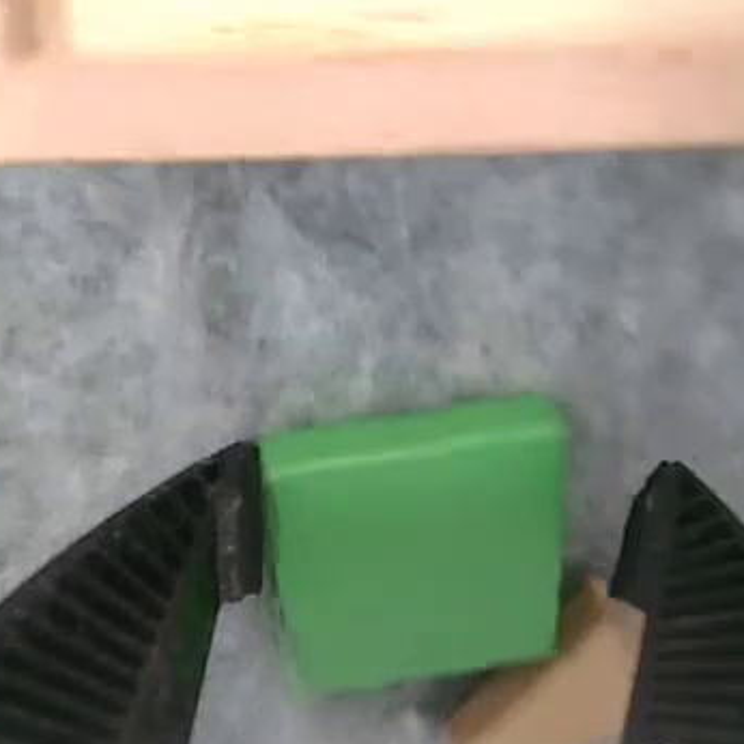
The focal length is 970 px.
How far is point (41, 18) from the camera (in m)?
0.10
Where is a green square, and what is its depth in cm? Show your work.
Pixel: (413, 538)
Endpoints: (272, 569), (563, 522)
Span in pixels = sqrt((563 - 272)^2 + (569 - 522)^2) = 295 px
True span: about 3.6 cm
Depth = focal length * true span / span in pixels = 970 * 3.6 / 295 = 11.8 cm
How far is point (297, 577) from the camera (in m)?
0.12
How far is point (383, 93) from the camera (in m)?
0.10
